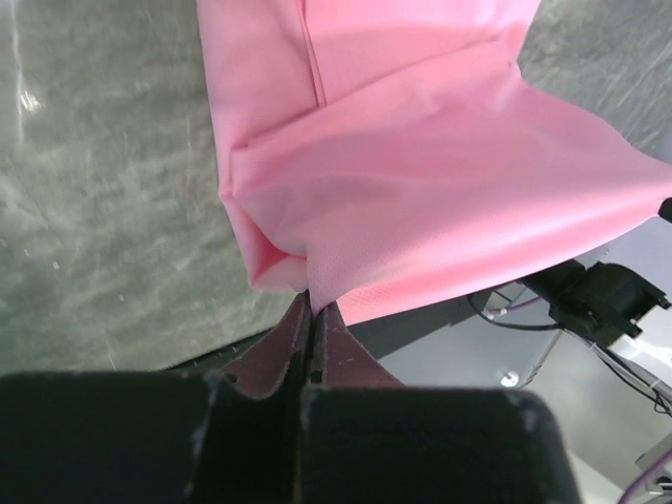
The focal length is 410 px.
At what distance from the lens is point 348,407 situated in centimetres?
3.2

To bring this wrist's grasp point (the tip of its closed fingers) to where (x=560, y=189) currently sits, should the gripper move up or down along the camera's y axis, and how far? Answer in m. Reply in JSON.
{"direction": "up", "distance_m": 0.048}

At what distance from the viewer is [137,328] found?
0.28 meters

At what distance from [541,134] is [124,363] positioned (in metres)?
0.31

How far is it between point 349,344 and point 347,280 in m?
0.04

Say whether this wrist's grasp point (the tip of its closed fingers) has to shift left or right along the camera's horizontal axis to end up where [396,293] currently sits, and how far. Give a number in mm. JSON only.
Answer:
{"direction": "right", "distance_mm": 30}

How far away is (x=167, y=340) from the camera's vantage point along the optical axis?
0.980ft

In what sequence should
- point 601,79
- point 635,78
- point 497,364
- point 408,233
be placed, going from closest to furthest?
point 408,233, point 601,79, point 635,78, point 497,364

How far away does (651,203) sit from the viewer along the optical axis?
0.23m

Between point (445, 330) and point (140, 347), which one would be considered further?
point (445, 330)

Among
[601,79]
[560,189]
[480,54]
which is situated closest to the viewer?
[560,189]

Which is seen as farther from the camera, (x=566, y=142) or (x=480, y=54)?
(x=480, y=54)

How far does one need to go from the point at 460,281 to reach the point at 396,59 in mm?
153

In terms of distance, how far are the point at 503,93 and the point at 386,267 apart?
207 mm

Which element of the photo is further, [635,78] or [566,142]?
[635,78]

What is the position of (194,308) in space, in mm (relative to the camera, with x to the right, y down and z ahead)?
(-100, 38, 295)

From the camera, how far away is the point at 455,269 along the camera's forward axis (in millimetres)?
171

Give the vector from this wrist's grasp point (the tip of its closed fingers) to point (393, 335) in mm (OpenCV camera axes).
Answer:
(74, 75, 325)

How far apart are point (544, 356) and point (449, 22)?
2.957ft

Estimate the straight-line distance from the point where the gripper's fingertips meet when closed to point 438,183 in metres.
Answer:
0.09

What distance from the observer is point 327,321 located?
11.4 cm

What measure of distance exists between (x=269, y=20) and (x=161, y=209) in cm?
11.9

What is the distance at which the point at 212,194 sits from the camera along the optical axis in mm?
250

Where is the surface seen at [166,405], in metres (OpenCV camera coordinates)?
(-0.013, 0.012, 0.032)

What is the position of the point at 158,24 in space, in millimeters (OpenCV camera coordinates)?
(-81, -105, 186)

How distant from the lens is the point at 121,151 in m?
0.21

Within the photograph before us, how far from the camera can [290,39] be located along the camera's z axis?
21.7 centimetres
